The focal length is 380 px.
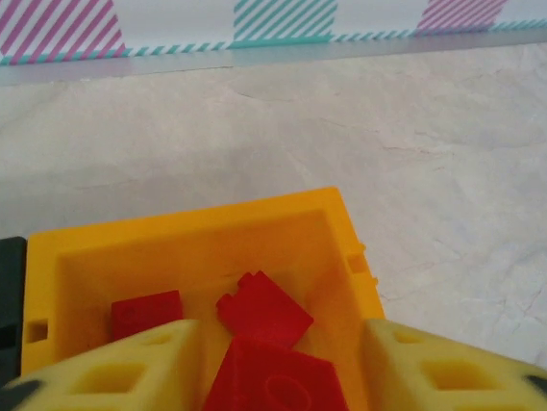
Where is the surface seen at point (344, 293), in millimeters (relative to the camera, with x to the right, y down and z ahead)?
(28, 35, 150)

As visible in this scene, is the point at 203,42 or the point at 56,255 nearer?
the point at 56,255

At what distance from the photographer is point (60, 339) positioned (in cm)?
12.3

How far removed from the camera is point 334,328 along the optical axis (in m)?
0.168

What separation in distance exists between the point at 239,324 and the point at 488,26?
38.1 centimetres

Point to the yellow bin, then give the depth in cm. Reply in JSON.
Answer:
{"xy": [198, 218], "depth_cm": 14.7}

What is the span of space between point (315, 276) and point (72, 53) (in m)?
0.257

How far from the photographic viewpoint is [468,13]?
13.76 inches

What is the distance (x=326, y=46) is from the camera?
0.329 metres

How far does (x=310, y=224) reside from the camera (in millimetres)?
163

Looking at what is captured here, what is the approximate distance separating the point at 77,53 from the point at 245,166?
0.552ft

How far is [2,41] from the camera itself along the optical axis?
270 millimetres

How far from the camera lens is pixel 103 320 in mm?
170

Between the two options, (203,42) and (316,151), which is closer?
(316,151)

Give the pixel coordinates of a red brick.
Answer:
(275, 389)

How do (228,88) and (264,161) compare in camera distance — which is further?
(228,88)

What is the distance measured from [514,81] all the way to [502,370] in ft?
1.104

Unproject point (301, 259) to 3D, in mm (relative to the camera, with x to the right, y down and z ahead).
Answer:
(14, 27, 193)

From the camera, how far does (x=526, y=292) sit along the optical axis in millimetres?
232
